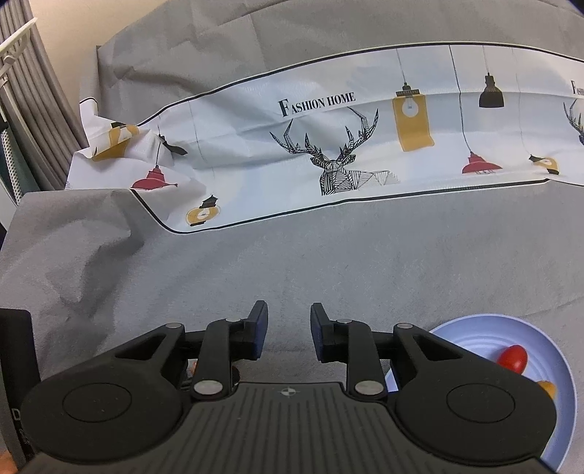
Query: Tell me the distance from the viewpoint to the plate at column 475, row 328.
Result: 19.9cm
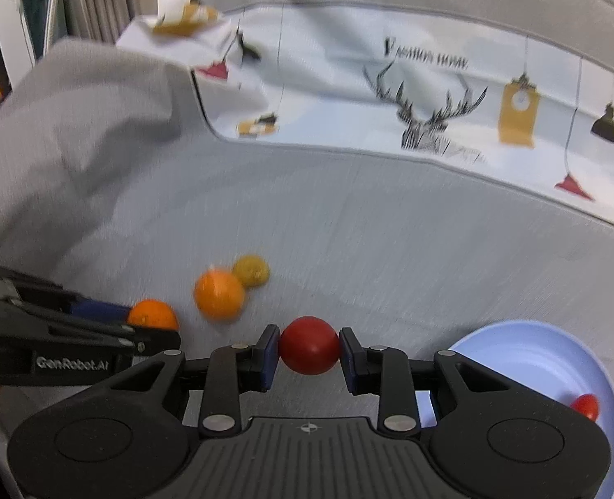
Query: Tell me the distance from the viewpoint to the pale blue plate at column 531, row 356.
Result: 17.9cm
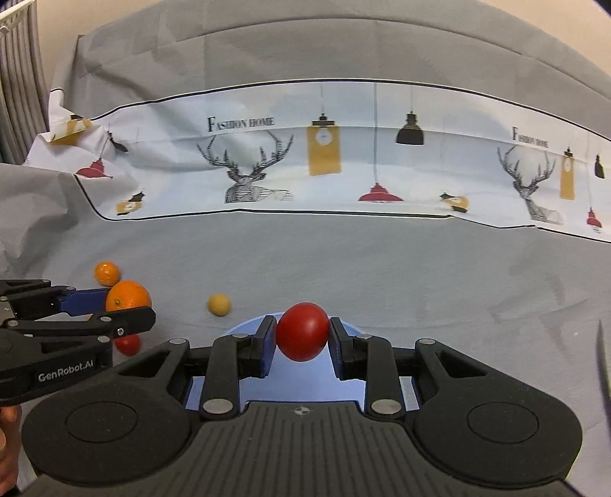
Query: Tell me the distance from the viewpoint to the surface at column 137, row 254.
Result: 39.9cm
